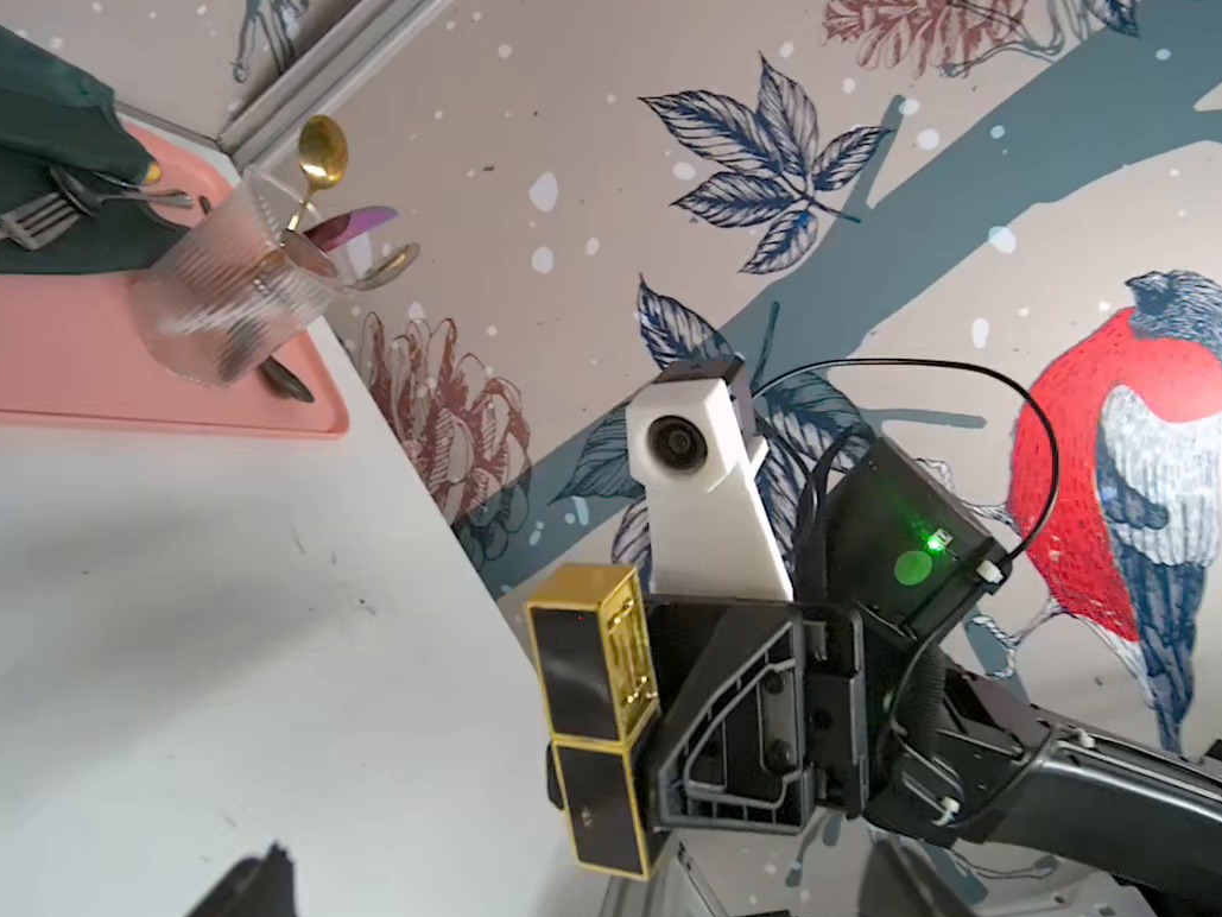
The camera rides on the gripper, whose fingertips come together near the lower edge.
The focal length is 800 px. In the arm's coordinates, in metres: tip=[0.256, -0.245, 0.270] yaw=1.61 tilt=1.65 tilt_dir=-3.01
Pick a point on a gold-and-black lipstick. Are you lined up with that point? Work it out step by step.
Gold-and-black lipstick: pixel (589, 683)
Spot straight below the gripper: below the picture
Gap right in the picture ≈ 0.035 m
Gap up in the picture ≈ 0.095 m
Picture right, in the arm's axes = (cos(yaw), sin(yaw)) = (cos(1.61), sin(1.61)) = (-0.039, 0.999)
Picture up, in the arm's axes = (-sin(yaw), cos(yaw)) = (-0.999, -0.039)
Move = gap right × picture right + gap up × picture up = 0.035 × (-0.039, 0.999) + 0.095 × (-0.999, -0.039) = (-0.096, 0.031) m
Goal = tip + move = (0.256, -0.245) + (-0.096, 0.031) = (0.160, -0.214) m
Distance to move = √((-0.096)² + 0.031²) = 0.101 m
Lined up (within 0.02 m)? 0.101 ≥ 0.02, so no
